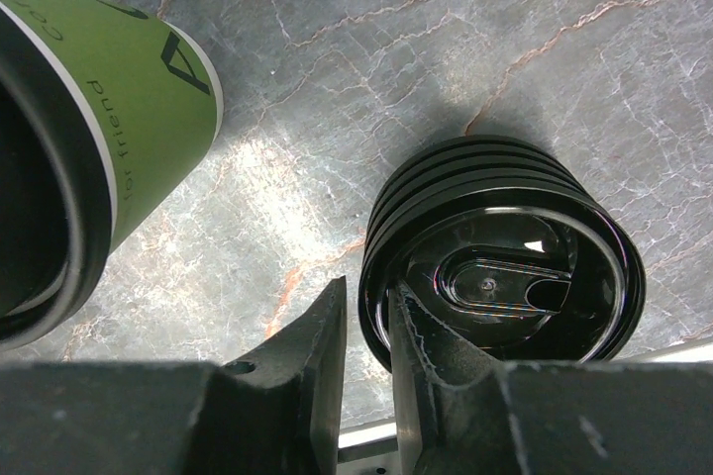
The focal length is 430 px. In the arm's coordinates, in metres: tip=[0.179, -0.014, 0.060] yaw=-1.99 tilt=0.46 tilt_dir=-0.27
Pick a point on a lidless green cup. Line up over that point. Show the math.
Lidless green cup: at (88, 89)
Where the gripper would land: (366, 287)
Gap right in the picture ≈ -0.056 m
Gap up in the picture ≈ 0.069 m
Picture right, in the arm's axes = (cos(yaw), sin(yaw)) = (cos(-1.99), sin(-1.99)) = (-0.407, -0.913)
Picture up, in the arm's axes = (-sin(yaw), cos(yaw)) = (0.913, -0.407)
Move = gap right * picture right + gap up * picture up = -0.056 * (-0.407, -0.913) + 0.069 * (0.913, -0.407) = (0.086, 0.023) m
New position = tip + move = (0.179, -0.014) + (0.086, 0.023) = (0.265, 0.009) m
Distance to move = sqrt(0.086^2 + 0.023^2) = 0.089 m
Lined up to begin with (within 0.02 m)? 0.089 >= 0.02, so no
